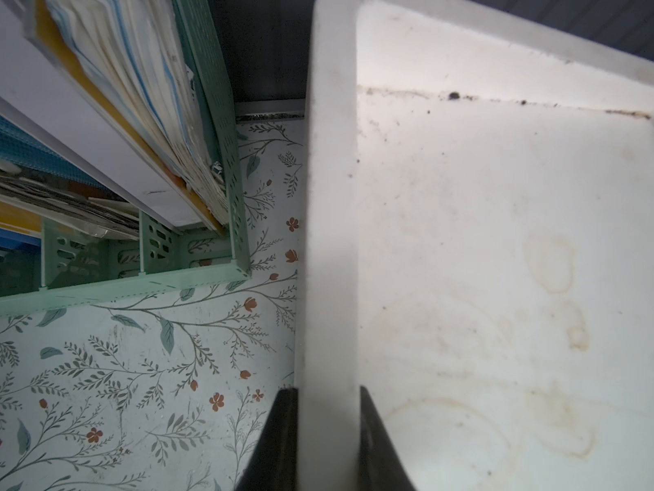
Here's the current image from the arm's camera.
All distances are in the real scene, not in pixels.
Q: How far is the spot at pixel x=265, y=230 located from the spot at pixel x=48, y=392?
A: 28.9 cm
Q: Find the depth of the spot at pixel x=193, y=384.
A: 30.6 cm
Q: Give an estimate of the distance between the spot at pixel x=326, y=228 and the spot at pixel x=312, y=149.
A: 2.3 cm
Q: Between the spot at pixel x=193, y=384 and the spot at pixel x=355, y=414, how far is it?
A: 30.5 cm
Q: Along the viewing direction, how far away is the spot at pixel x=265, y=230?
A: 35.2 cm
